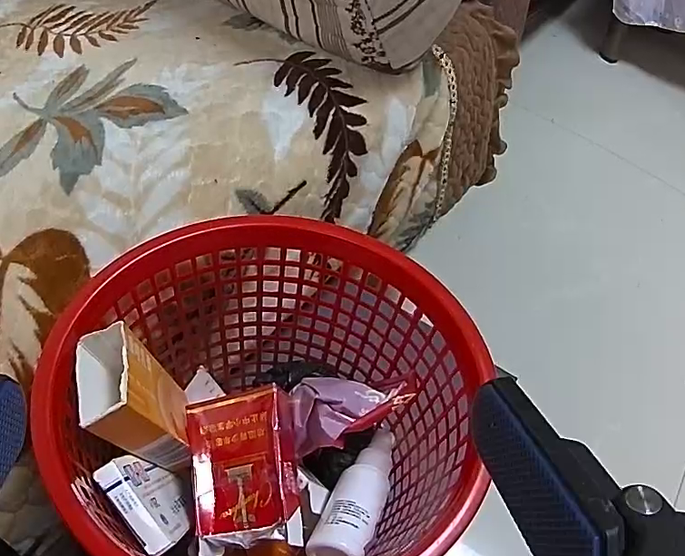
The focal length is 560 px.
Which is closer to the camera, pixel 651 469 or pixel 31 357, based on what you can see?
pixel 31 357

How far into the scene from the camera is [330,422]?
29.0 centimetres

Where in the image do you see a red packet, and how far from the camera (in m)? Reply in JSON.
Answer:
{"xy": [242, 463], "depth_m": 0.279}

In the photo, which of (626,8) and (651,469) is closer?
(651,469)

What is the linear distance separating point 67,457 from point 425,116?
0.402 metres

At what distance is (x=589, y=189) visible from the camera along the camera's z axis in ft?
3.613

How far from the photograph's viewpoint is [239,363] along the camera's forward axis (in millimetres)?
365

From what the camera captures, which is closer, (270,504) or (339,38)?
(270,504)

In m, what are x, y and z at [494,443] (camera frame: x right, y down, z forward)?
(0.031, 0.033, 0.105)

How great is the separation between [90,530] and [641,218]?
3.819 ft

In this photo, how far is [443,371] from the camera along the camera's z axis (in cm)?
28.5

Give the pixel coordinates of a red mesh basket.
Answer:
(424, 318)

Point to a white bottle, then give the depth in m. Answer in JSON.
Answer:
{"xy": [351, 509], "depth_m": 0.273}

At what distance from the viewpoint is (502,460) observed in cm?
10.1

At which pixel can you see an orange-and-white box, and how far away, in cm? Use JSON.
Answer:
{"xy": [133, 400], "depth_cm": 23.6}

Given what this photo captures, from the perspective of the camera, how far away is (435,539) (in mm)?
201

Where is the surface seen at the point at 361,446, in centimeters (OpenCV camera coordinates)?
(1.4, 10.5, 33.6)

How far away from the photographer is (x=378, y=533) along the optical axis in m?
0.277

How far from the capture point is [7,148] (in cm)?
33.2

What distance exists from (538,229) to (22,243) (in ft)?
2.996

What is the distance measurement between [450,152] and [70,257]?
406mm
